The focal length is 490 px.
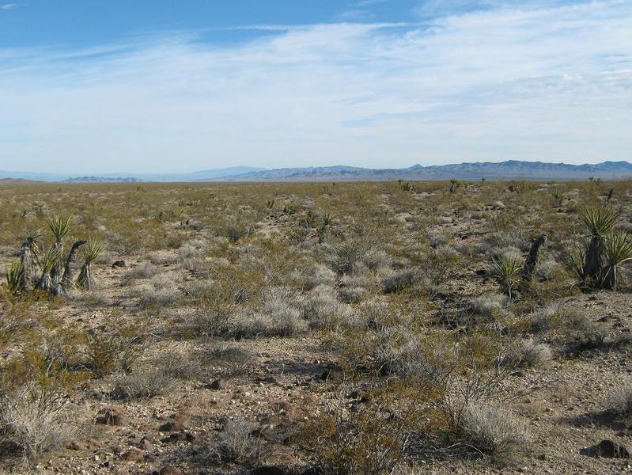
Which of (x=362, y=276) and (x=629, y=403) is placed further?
(x=362, y=276)

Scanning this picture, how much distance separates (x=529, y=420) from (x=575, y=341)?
2.89 meters

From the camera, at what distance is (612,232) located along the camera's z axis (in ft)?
39.2

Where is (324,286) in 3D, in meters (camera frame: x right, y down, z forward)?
(0.20, 1.10, 11.01)

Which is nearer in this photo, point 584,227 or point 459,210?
point 584,227

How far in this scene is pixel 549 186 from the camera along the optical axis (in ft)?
132

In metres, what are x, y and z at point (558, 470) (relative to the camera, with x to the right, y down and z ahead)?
(2.22, 2.13, 4.47)

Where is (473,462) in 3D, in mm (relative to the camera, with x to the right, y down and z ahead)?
(1505, 2152, 4668)

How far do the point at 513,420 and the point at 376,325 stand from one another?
3.11 meters

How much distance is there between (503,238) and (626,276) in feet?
15.9

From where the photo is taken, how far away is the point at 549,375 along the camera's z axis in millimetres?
6645

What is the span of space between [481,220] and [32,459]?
21263 millimetres

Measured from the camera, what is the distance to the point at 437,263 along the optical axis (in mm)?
12359

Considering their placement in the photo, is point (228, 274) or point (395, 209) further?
point (395, 209)

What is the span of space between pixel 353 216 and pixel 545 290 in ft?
49.3

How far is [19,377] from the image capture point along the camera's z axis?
5.05m

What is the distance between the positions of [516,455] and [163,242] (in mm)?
14903

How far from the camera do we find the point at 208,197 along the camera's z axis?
39906 mm

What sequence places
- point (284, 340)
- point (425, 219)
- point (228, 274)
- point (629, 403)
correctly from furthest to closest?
1. point (425, 219)
2. point (228, 274)
3. point (284, 340)
4. point (629, 403)

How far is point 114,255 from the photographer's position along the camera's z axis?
15773 mm

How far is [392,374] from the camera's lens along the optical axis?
6.48 meters

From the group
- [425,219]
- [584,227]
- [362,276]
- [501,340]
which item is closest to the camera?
[501,340]

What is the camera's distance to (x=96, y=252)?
11.4 meters
